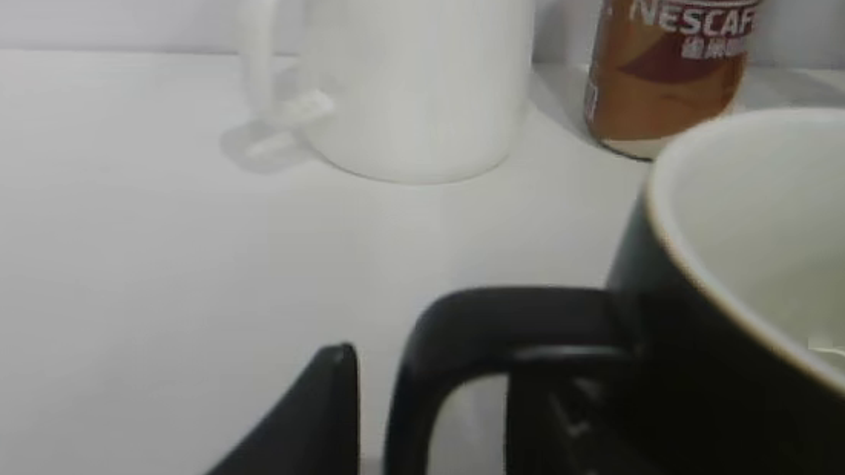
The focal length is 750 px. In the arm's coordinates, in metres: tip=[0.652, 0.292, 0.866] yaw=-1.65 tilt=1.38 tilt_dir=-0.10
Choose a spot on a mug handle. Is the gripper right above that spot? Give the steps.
Mug handle: pixel (474, 334)
Where the gripper would land: (429, 397)
Offset right in the image ~ 0.004 m
Offset up in the image ~ -0.011 m (measured in the arm's xy plane; from this camera angle, the point appears above the landing spot)
Image right, in the arm's axes = (cos(yaw), sin(yaw)) = (cos(-1.65), sin(-1.65)) = (-0.079, -0.997)
Image up, in the arm's axes = (-sin(yaw), cos(yaw)) = (0.997, -0.079)
Move = offset right * image right + offset up * image up = 0.004 * (-0.079, -0.997) + (-0.011) * (0.997, -0.079) = (-0.011, -0.003) m
New position = tip + move = (0.652, 0.292) + (-0.011, -0.003) = (0.641, 0.289) m
Distance to move = sqrt((-0.011)**2 + (-0.003)**2) = 0.011 m
Lined up (within 0.02 m)? 0.011 < 0.02, so yes
